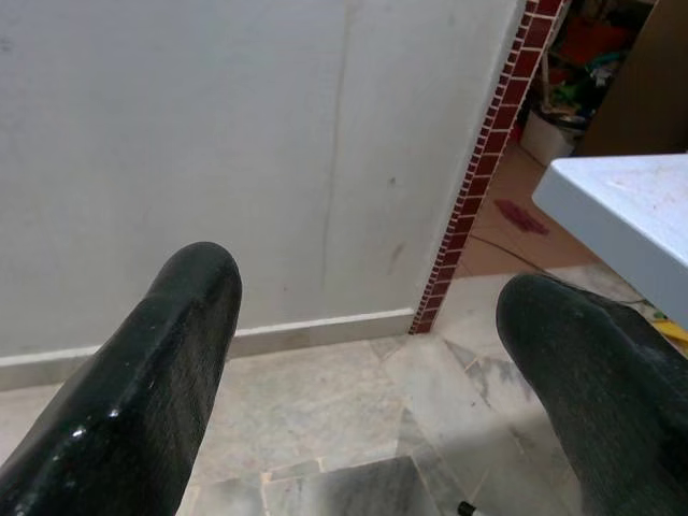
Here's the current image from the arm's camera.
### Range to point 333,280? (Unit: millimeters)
1013 millimeters.

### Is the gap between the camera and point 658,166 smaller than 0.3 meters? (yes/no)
No.

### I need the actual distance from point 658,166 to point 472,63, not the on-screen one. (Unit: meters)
0.42 meters.

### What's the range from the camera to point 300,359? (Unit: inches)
42 inches.

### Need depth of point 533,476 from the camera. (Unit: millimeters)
937 millimeters.

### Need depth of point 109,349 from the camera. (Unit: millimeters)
63 millimeters.

